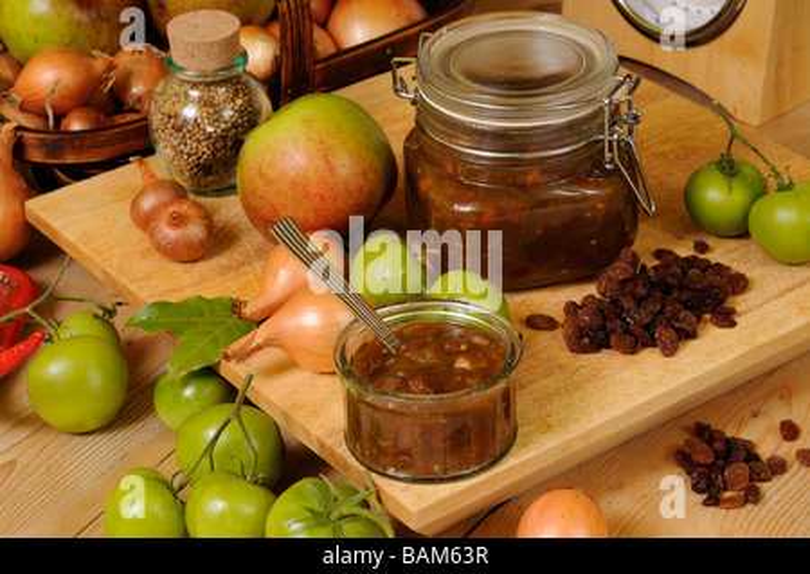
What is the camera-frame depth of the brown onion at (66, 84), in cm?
125.1
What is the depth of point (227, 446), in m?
1.048
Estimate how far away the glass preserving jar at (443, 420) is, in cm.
101.0
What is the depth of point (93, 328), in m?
1.130
